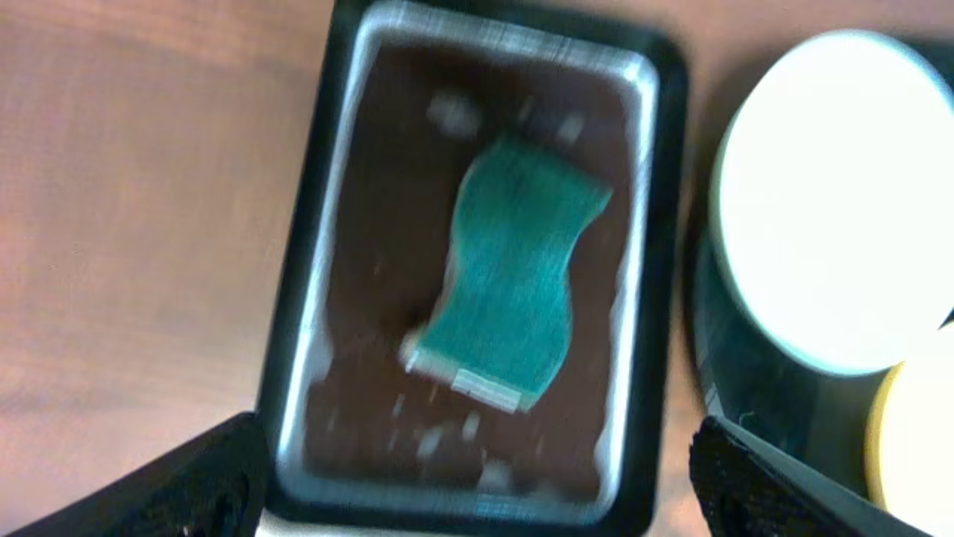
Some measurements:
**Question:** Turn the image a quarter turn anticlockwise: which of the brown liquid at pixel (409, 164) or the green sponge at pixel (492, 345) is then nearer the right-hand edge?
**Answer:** the green sponge

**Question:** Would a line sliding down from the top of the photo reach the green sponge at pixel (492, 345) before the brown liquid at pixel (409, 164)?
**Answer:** no

